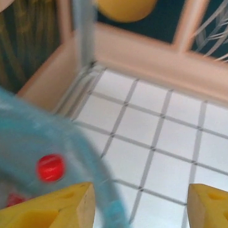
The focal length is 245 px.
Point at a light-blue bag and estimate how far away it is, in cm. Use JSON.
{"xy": [8, 114], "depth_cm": 25.6}
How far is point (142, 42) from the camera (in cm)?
65.4
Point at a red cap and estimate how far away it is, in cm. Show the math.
Pixel: (49, 167)
Edges: (50, 154), (50, 182)
Size in the image = 182 - 154 = 28 px
True size ~ 3.1 cm
Distance from the camera = focal length * true size / size in the image = 245 * 3.1 / 28 = 27.1 cm
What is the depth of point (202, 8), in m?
0.54
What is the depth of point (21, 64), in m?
0.46
